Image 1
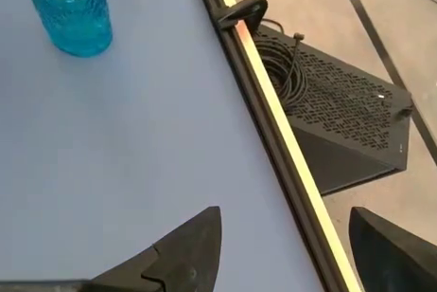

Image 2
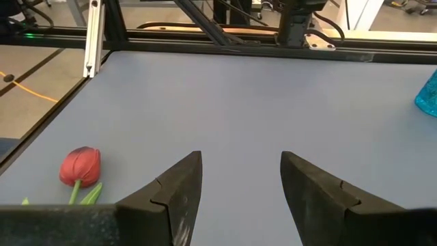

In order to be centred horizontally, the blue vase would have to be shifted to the left.
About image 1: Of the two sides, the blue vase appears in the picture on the left.
